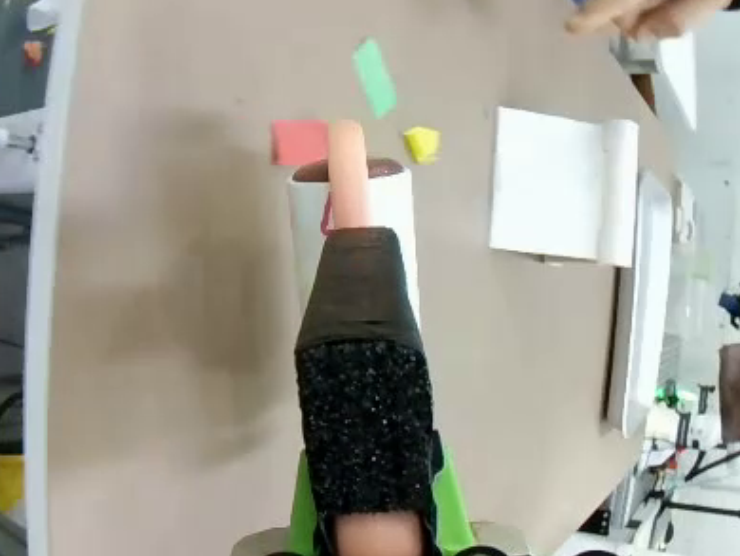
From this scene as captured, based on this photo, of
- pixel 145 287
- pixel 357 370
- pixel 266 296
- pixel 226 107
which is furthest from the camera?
pixel 266 296

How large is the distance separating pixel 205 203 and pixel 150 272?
0.036 m

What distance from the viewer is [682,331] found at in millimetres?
2197

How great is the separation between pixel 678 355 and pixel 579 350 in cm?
217.3

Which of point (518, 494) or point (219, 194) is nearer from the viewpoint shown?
point (219, 194)

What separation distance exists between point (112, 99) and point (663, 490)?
8.953 feet

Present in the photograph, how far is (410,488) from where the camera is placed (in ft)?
0.344

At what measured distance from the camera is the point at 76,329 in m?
0.211

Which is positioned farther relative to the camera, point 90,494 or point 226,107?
point 226,107

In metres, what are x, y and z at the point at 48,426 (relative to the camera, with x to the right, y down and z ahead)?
(-0.103, 0.049, 0.203)

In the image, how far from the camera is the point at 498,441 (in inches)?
21.21

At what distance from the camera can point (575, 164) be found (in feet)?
1.607

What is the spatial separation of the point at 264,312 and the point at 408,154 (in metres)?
0.141

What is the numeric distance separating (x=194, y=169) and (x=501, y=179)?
0.282m

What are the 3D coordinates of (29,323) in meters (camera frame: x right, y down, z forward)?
(-0.110, 0.015, 0.204)

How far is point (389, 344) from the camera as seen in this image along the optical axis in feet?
0.334

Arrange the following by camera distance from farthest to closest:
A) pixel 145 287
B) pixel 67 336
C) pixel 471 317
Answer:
pixel 471 317, pixel 145 287, pixel 67 336

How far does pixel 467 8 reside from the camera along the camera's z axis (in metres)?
0.437

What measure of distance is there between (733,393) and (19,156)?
3.531 ft

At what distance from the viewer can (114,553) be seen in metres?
0.228

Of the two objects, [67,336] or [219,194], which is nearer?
[67,336]

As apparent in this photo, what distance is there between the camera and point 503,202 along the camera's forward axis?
0.482 metres

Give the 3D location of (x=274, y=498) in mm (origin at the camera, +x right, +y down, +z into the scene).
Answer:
(-43, 101, 304)
